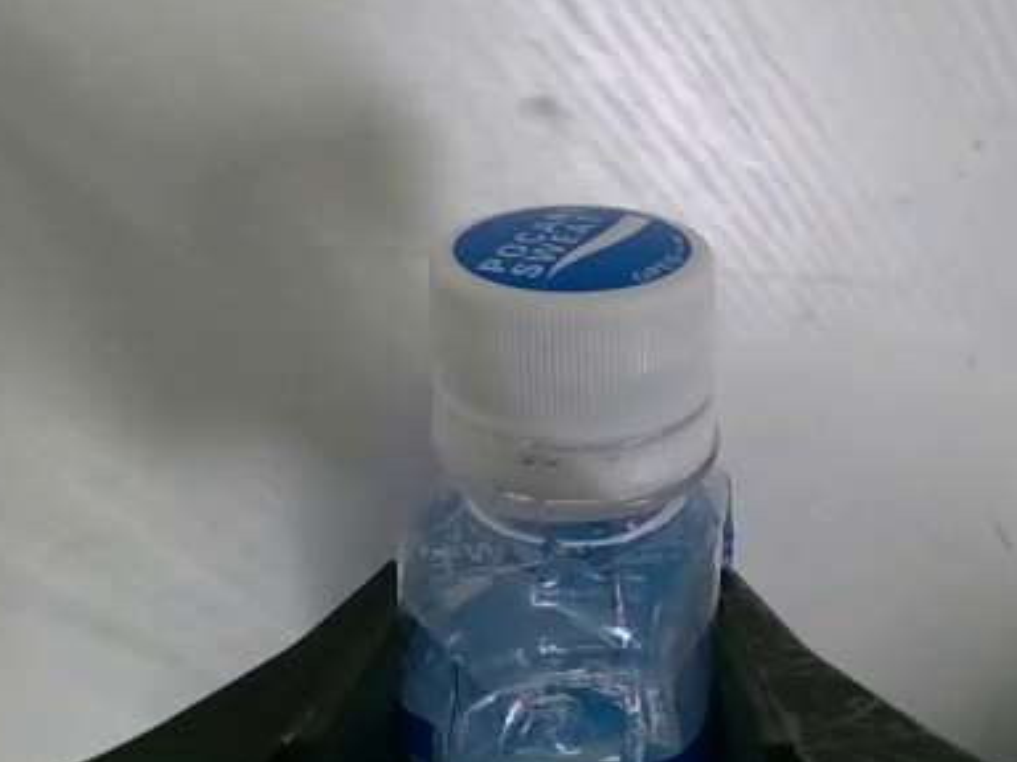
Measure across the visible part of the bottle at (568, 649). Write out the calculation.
Physical size ≈ 3.4 cm
Edges: (406, 654), (708, 646)
Apparent size = √((708 − 406)² + (654 − 646)²) = 302 px
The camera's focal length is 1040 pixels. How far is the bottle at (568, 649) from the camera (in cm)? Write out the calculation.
Distance from the camera = focal length × physical size / apparent size = 1040 × 3.4 / 302 = 11.7 cm
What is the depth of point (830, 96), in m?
0.166
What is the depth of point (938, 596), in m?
0.245
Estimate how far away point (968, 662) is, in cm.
26.3
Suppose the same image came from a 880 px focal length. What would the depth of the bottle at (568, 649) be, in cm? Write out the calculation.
Distance from the camera = focal length × physical size / apparent size = 880 × 3.4 / 302 = 9.9 cm
